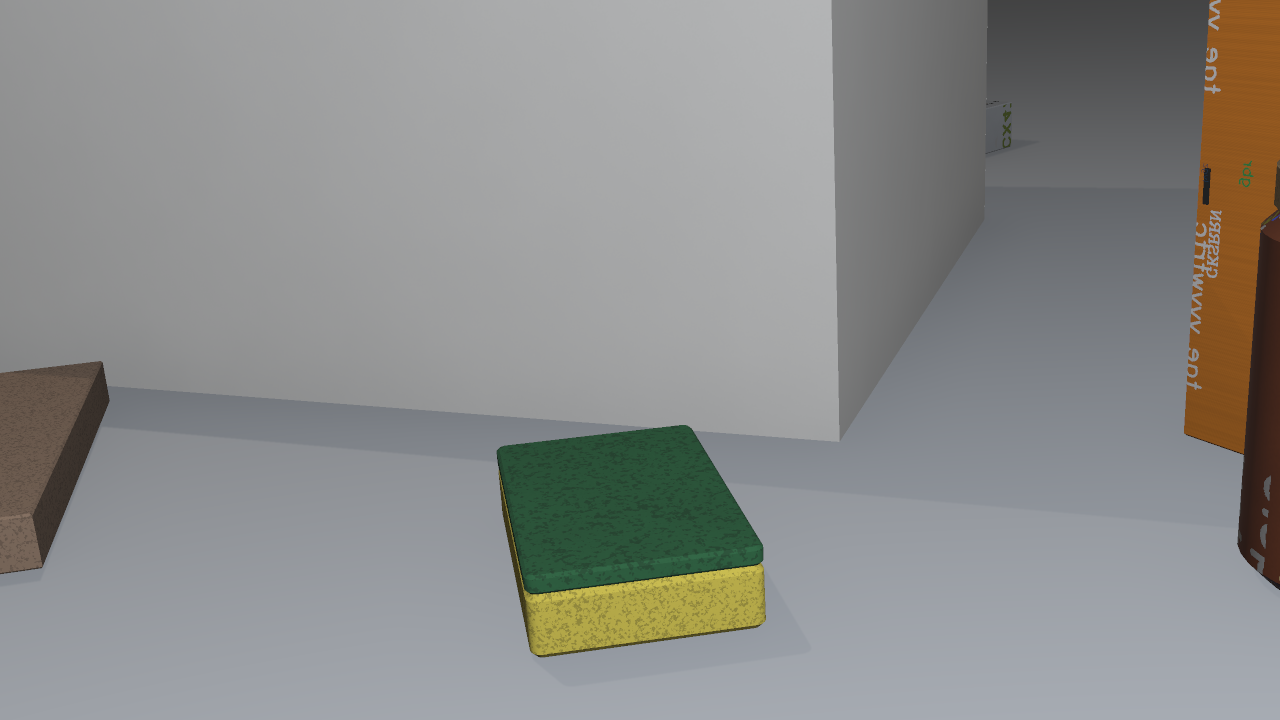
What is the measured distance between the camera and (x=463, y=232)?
579 millimetres

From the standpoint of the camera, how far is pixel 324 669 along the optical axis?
1.322 feet

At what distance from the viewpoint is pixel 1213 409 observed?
1.700ft

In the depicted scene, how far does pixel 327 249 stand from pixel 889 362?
251 millimetres

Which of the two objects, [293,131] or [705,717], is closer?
[705,717]

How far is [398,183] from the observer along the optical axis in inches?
22.95

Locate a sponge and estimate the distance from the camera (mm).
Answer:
(626,541), 410 mm

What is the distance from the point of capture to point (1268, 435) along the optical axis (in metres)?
0.400

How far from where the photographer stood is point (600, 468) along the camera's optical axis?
466mm

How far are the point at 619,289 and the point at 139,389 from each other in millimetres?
253

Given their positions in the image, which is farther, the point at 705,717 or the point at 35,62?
the point at 35,62

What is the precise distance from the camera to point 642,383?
22.47 inches

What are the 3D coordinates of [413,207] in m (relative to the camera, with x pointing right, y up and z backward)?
(-0.093, 0.063, -0.584)

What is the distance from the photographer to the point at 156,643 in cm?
42.4

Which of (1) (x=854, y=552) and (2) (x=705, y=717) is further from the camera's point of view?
(1) (x=854, y=552)

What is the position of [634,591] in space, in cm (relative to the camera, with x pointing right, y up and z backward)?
(-0.2, -6.5, -39.9)

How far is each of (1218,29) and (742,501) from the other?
9.05 inches

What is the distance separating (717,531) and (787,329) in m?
0.146
